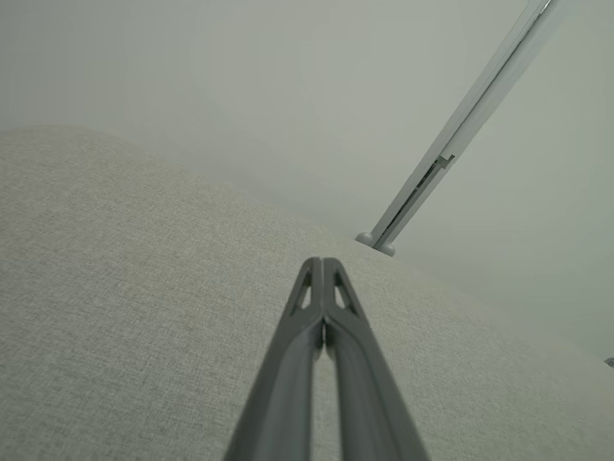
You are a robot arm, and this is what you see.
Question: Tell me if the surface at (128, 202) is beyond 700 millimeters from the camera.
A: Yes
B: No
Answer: B

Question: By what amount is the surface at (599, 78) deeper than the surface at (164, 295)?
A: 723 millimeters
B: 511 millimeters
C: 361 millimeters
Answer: C

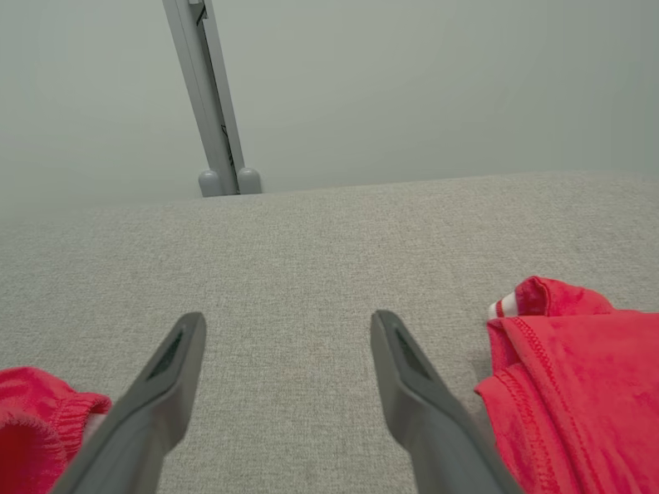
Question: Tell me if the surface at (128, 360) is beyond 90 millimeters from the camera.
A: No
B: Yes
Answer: B

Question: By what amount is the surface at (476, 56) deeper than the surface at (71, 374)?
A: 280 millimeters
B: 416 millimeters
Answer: B

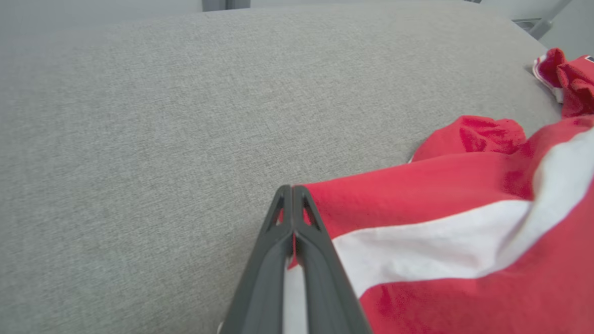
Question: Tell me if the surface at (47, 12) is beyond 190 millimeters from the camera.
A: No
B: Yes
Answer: B

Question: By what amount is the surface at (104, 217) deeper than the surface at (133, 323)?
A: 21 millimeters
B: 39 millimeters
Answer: A

